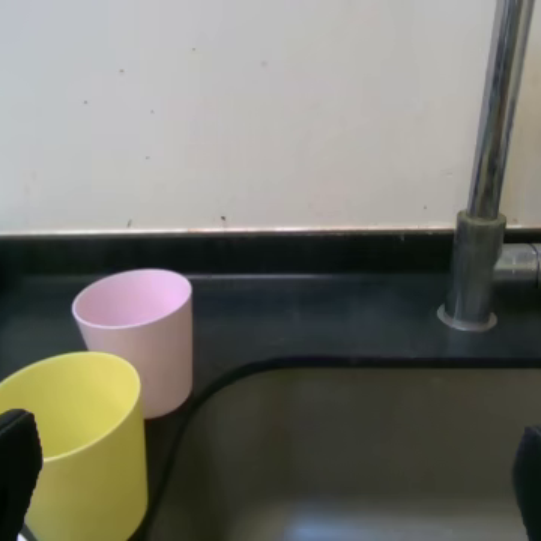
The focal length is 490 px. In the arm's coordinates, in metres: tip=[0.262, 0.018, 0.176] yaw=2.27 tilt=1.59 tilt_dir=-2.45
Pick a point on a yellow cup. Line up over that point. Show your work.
Yellow cup: pixel (78, 388)
Spot straight below the gripper: below the image
Error right in the image ≈ -0.118 m
Error up in the image ≈ 0.130 m
Image right, in the arm's axes = (cos(yaw), sin(yaw)) = (cos(2.27), sin(2.27)) = (-0.644, 0.765)
Image up, in the arm's axes = (-sin(yaw), cos(yaw)) = (-0.765, -0.644)
Move = error right · image right + error up · image up = -0.118 · (-0.644, 0.765) + 0.130 · (-0.765, -0.644) = (-0.023, -0.174) m
Goal = tip + move = (0.262, 0.018) + (-0.023, -0.174) = (0.239, -0.156) m
Distance to move = √((-0.023)² + (-0.174)²) = 0.176 m
Lined up before the move (within 0.02 m)? 0.176 ≥ 0.02, so no
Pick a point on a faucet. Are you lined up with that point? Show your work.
Faucet: pixel (489, 260)
Spot straight below the gripper: below the image
Error right in the image ≈ 0.150 m
Error up in the image ≈ 0.275 m
Image right, in the arm's axes = (cos(yaw), sin(yaw)) = (cos(2.27), sin(2.27)) = (-0.644, 0.765)
Image up, in the arm's axes = (-sin(yaw), cos(yaw)) = (-0.765, -0.644)
Move = error right · image right + error up · image up = 0.150 · (-0.644, 0.765) + 0.275 · (-0.765, -0.644) = (-0.307, -0.062) m
Goal = tip + move = (0.262, 0.018) + (-0.307, -0.062) = (-0.045, -0.044) m
Distance to move = √((-0.307)² + (-0.062)²) = 0.313 m
Lined up (within 0.02 m)? 0.313 ≥ 0.02, so no
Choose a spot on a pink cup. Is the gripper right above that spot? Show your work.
Pink cup: pixel (131, 307)
Spot straight below the gripper: below the image
Error right in the image ≈ -0.117 m
Error up in the image ≈ 0.223 m
Image right, in the arm's axes = (cos(yaw), sin(yaw)) = (cos(2.27), sin(2.27)) = (-0.644, 0.765)
Image up, in the arm's axes = (-sin(yaw), cos(yaw)) = (-0.765, -0.644)
Move = error right · image right + error up · image up = -0.117 · (-0.644, 0.765) + 0.223 · (-0.765, -0.644) = (-0.095, -0.233) m
Goal = tip + move = (0.262, 0.018) + (-0.095, -0.233) = (0.167, -0.215) m
Distance to move = √((-0.095)² + (-0.233)²) = 0.252 m
Lined up (within 0.02 m)? 0.252 ≥ 0.02, so no
